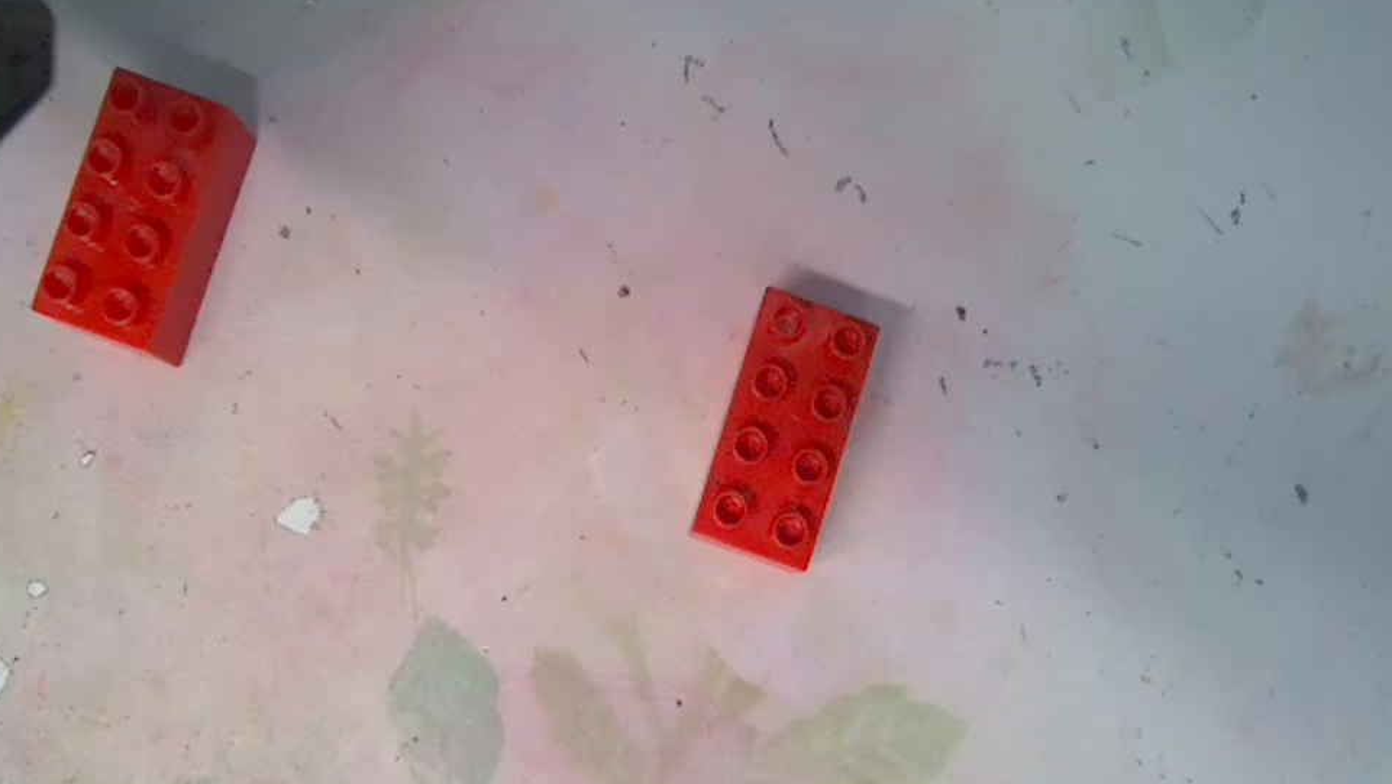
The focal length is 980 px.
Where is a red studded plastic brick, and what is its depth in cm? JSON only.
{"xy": [807, 358], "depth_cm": 25.8}
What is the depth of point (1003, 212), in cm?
28.2
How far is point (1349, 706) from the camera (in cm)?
27.8
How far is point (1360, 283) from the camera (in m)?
0.284
